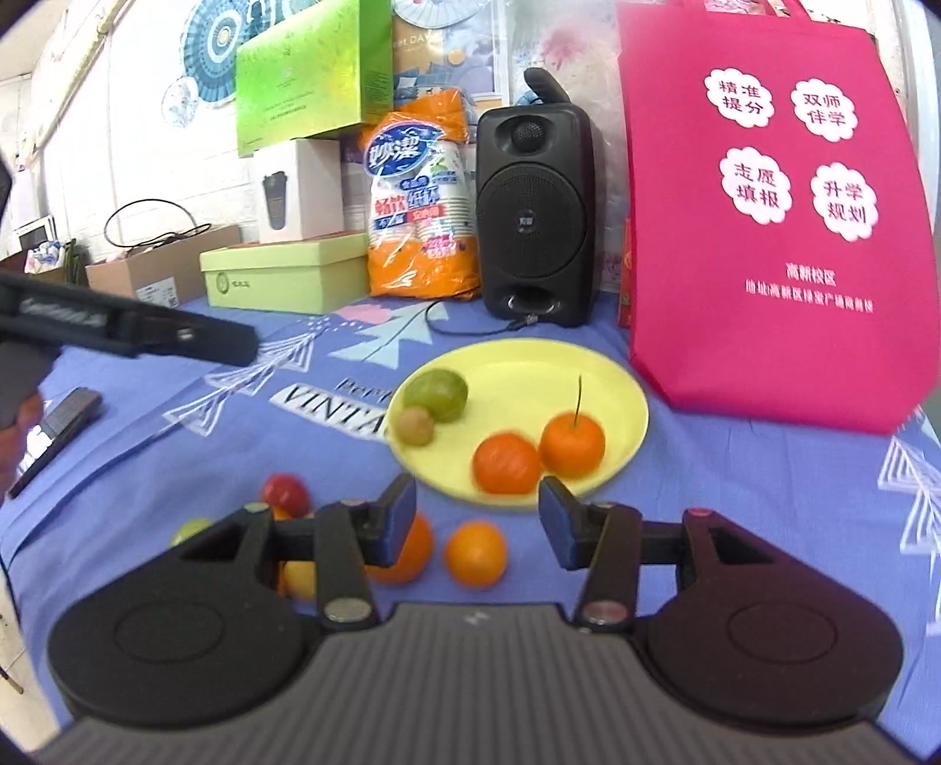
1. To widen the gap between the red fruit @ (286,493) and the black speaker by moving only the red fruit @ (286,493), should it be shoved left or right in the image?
left
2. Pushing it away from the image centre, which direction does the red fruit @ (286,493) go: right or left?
left
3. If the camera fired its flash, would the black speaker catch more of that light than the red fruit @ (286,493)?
no
